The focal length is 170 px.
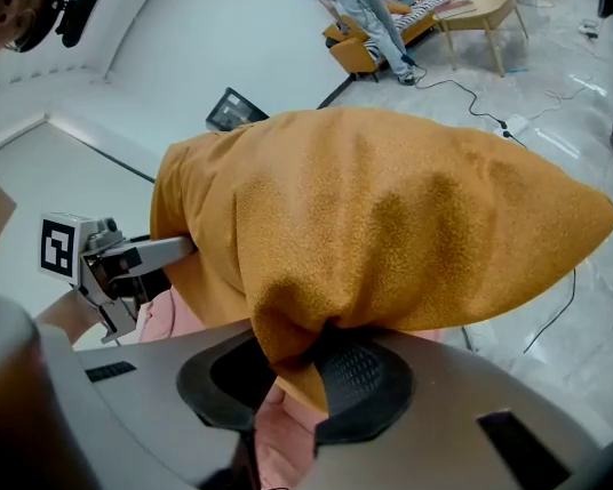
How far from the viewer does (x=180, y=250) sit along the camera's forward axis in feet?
0.538

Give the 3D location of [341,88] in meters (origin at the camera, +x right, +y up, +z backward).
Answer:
(0.460, 2.009, -1.696)

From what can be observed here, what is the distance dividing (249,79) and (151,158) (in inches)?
55.87

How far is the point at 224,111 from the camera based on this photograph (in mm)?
1188

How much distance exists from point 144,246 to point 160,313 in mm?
498

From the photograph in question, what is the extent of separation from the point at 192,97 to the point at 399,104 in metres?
2.210

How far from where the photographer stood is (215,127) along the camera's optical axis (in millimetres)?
1223

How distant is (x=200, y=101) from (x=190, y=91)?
0.171 meters

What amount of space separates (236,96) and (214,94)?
682 millimetres

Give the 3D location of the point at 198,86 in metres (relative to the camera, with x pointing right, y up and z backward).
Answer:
(-1.254, 1.800, -1.308)

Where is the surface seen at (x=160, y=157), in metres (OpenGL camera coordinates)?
(-1.220, 0.709, -1.067)

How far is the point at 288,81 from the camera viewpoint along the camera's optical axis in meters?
1.549

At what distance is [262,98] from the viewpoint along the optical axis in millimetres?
1640

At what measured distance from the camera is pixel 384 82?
1.195 metres

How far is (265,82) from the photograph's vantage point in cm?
150.5

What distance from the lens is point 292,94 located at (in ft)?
5.495

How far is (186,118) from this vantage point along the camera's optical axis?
1.523m

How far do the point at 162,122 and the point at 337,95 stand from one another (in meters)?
2.139
